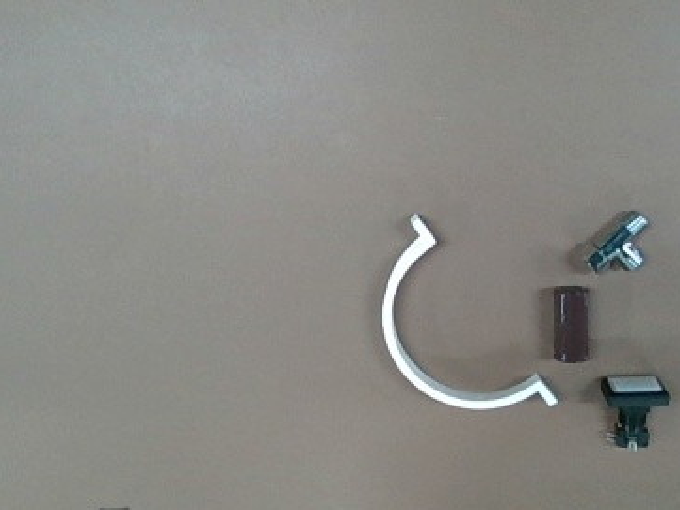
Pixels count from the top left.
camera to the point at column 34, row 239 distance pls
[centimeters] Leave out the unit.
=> 66.2
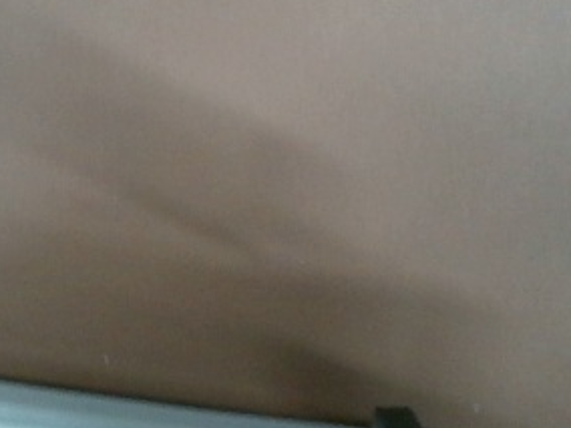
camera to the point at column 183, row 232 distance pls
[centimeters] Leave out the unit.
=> 24.4
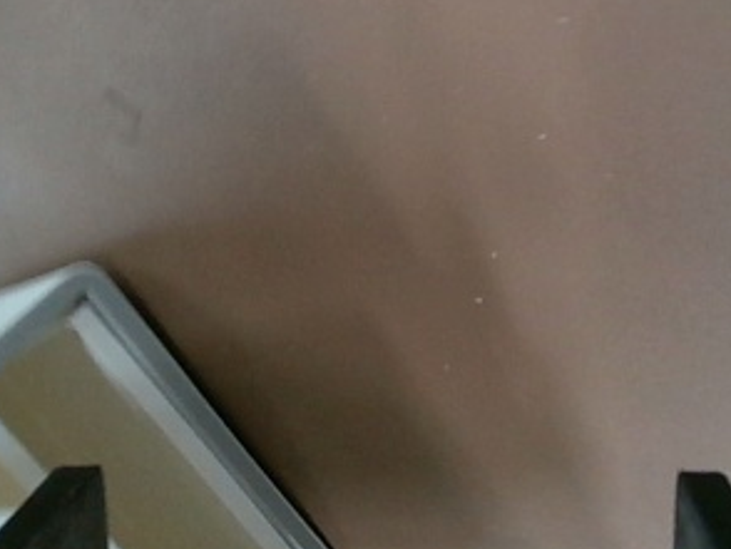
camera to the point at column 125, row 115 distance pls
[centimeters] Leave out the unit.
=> 41.0
